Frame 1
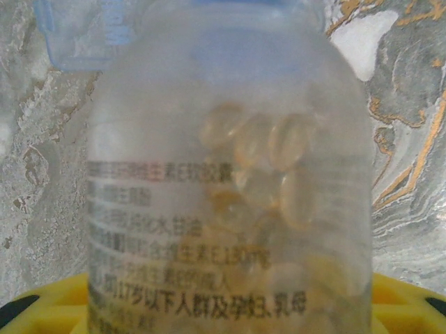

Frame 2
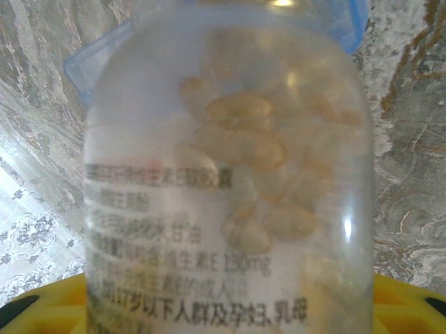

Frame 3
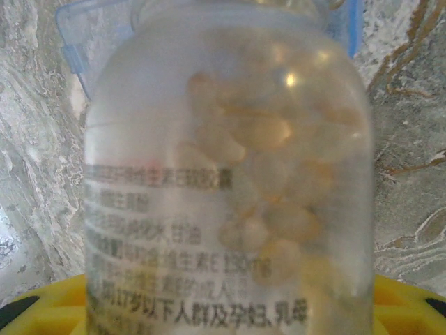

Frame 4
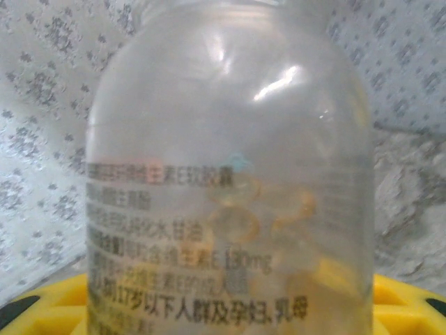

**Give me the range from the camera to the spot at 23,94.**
about 0.407 m

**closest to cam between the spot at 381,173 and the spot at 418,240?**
the spot at 418,240

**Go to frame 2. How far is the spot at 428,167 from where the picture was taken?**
about 0.088 m

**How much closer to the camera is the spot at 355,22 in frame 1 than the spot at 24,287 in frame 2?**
0.300 m

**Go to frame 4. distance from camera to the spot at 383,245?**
about 0.387 m

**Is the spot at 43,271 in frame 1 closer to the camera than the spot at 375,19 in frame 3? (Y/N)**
N

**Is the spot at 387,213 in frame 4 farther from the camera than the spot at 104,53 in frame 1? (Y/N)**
Y

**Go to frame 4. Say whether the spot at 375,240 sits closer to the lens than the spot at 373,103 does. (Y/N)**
Y

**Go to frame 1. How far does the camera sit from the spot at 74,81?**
about 0.122 m

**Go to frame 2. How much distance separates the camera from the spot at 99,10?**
about 0.107 m

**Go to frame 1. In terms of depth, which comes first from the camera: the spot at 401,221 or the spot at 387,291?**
the spot at 387,291

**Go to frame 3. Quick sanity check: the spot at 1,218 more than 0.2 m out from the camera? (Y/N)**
Y

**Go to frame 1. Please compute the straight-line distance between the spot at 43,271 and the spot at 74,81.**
about 0.122 m

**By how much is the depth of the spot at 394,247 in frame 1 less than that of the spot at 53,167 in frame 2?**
0.156 m

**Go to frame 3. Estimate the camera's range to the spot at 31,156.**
about 0.233 m

